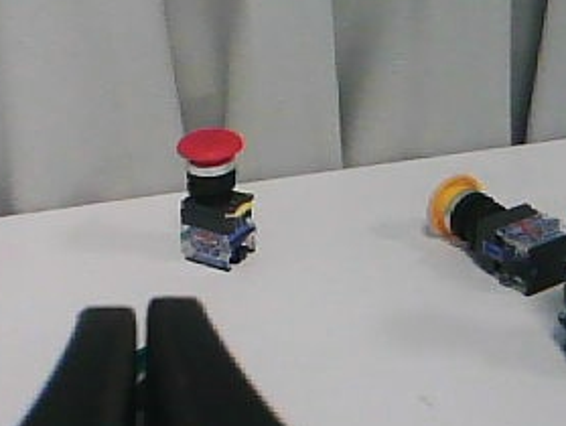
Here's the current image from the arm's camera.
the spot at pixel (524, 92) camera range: 71.3 cm.
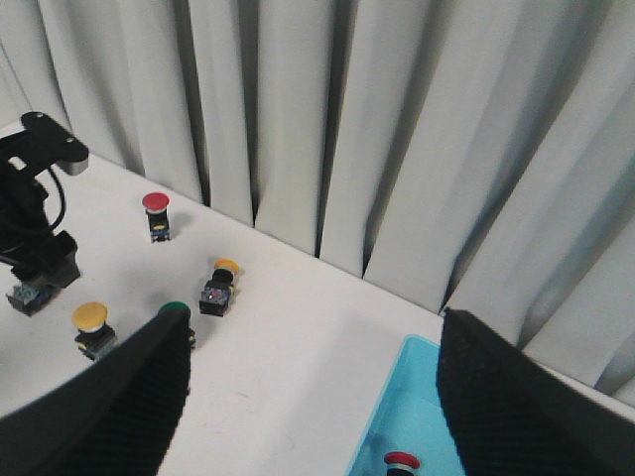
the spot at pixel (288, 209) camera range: 74.6 cm.
